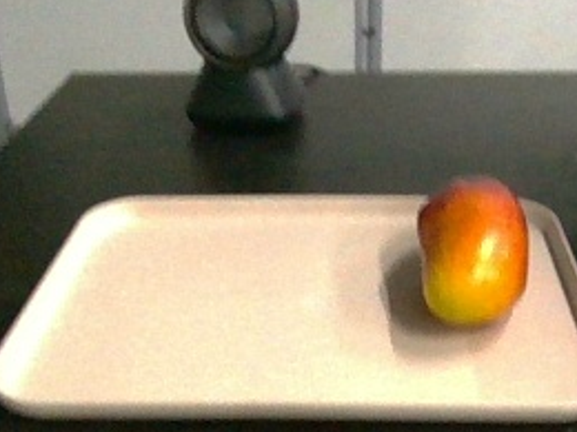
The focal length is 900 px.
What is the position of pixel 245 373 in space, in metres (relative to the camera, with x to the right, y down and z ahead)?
(-0.021, 0.079, 0.444)

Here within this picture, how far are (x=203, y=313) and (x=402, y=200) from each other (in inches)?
6.51

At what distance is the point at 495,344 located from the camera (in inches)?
17.78

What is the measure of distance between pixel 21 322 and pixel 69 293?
0.05m

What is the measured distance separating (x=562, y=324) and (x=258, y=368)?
163mm

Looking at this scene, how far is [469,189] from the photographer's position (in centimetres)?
49.0

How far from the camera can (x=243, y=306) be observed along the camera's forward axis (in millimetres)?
501

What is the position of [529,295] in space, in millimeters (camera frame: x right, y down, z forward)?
(136, 45, 492)

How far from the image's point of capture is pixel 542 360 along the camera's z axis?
1.435ft

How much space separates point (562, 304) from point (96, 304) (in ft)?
0.85

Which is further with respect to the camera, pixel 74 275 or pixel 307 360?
pixel 74 275

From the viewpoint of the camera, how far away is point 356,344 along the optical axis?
0.46m

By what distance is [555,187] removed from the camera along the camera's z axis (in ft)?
2.06

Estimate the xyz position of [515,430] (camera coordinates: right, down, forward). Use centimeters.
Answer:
(10.4, 9.8, 39.4)

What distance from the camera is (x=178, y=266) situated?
1.793ft

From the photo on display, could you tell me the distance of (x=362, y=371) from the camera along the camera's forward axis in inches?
17.29

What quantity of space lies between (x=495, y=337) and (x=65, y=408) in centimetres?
21.7

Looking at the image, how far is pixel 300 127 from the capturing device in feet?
2.49

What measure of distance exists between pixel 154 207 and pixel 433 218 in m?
0.21
